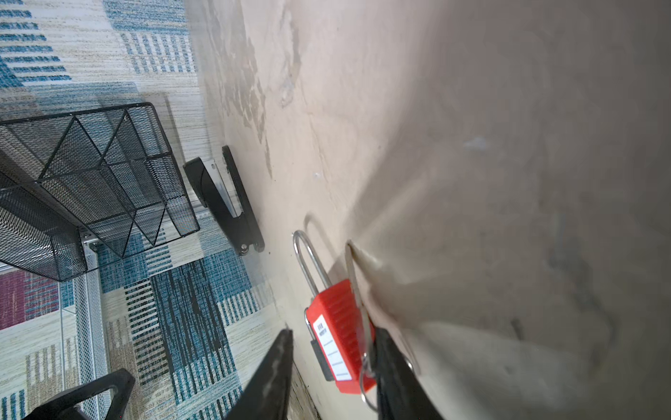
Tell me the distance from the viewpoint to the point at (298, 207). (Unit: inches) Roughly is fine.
Somewhere near 7 inches.
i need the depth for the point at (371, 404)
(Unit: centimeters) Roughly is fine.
Somewhere near 13 centimeters.
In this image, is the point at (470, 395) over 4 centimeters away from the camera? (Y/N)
Y.
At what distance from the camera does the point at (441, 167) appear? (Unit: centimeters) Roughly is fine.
Maybe 7 centimeters.
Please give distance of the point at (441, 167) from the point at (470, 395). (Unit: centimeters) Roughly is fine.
Looks like 7 centimeters.
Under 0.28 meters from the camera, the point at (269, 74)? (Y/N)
Y.
